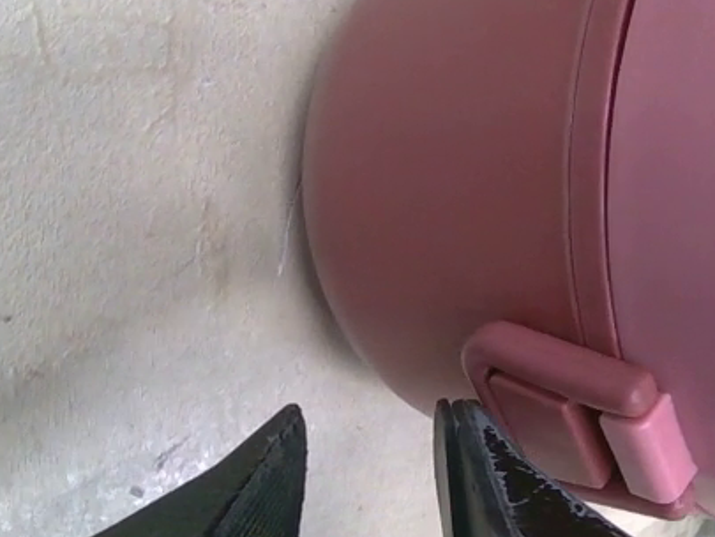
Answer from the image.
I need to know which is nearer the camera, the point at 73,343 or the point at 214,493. The point at 214,493.
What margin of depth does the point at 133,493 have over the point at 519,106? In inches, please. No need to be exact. 2 inches.
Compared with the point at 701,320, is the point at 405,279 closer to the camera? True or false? False.
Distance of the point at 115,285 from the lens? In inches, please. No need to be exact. 7 inches.
